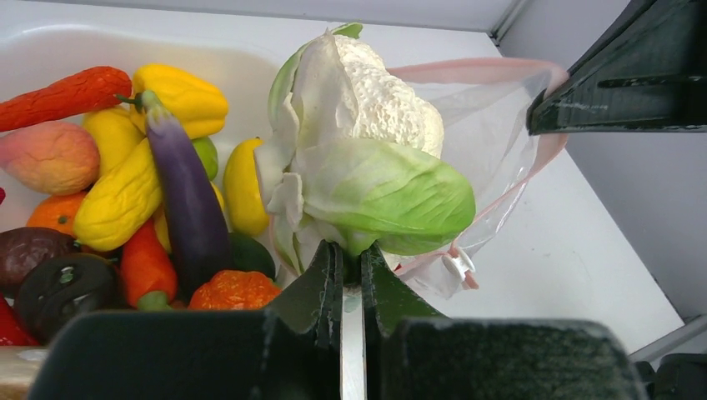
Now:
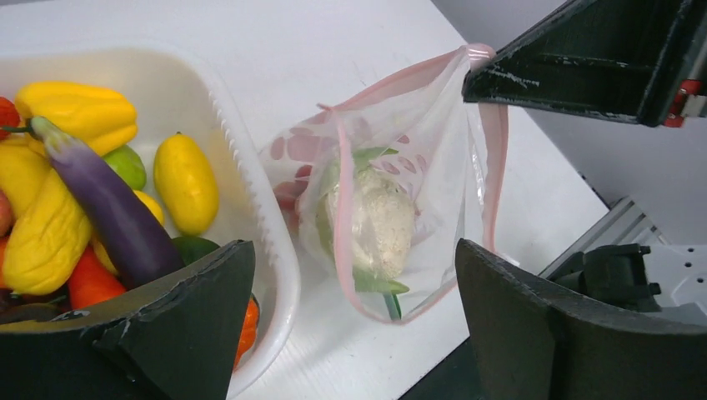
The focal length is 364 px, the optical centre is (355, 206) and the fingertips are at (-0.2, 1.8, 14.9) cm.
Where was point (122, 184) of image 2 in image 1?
[201, 166]
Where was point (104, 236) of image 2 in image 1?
[170, 209]
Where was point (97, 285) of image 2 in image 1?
[150, 255]
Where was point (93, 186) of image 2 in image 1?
[176, 161]
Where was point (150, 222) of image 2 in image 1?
[214, 209]
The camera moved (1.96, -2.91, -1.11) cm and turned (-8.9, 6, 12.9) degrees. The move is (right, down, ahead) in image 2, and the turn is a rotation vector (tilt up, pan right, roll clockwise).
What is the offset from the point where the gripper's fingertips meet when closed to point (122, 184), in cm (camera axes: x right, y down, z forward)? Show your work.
Same point in image 1: (201, 166)
Lens distortion: small
Without the rotation = (201, 166) rotated by (8.9, -6, -12.9) degrees = (138, 147)
Shift in y = 147 - 184 = -37 px
Pixels from centre = 147 - 206 = -59 px
Depth = (focal length × move down - pixels from centre × move ahead) / shift = (364 × (-2.91) - (-59) × (-1.11)) / (-37) = (-1059.24 - 65.49) / (-37) = -1124.73 / (-37) = 30.4 cm
Right of the camera ≈ -19.6 cm
Down from the camera ≈ -1.9 cm
Offset = (right, down, depth) - fingertips = (-19.6, -1.9, 30.4) - (-0.2, 1.8, 14.9) = (-19.4, -3.7, 15.5) cm
Is that point where the fingertips would close? no
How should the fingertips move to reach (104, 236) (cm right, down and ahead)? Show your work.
Same point in image 1: (170, 209)
Lens distortion: small
Without the rotation = (170, 209) rotated by (8.9, -6, -12.9) degrees = (118, 200)
Shift in y = 200 - 236 = -36 px
Pixels from centre = 200 - 206 = -6 px
Depth = (focal length × move down - pixels from centre × move ahead) / shift = (364 × (-2.91) - (-6) × (-1.11)) / (-36) = (-1059.24 - 6.66) / (-36) = -1065.9 / (-36) = 29.6 cm
Right of the camera ≈ -20.6 cm
Down from the camera ≈ 2.4 cm
Offset = (right, down, depth) - fingertips = (-20.6, 2.4, 29.6) - (-0.2, 1.8, 14.9) = (-20.4, 0.6, 14.7) cm
Is that point where the fingertips would close? no
